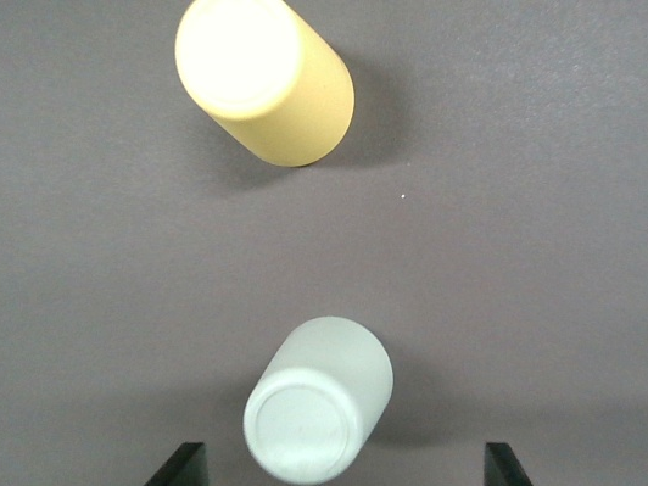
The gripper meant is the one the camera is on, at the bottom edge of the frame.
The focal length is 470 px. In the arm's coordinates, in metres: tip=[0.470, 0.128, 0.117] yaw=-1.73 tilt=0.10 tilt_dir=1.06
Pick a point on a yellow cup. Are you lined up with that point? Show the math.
Yellow cup: at (262, 73)
Where the gripper would land: (351, 422)
Offset right in the picture ≈ -0.035 m
Offset up in the picture ≈ 0.149 m
Picture right, in the arm's axes = (cos(yaw), sin(yaw)) = (cos(-1.73), sin(-1.73)) = (-0.159, -0.987)
Picture up, in the arm's axes = (-sin(yaw), cos(yaw)) = (0.987, -0.159)
Move = offset right × picture right + offset up × picture up = -0.035 × (-0.159, -0.987) + 0.149 × (0.987, -0.159) = (0.153, 0.011) m
New position = tip + move = (0.470, 0.128) + (0.153, 0.011) = (0.623, 0.139) m
Distance to move = √(0.153² + 0.011²) = 0.153 m
Lined up (within 0.02 m)? 0.153 ≥ 0.02, so no
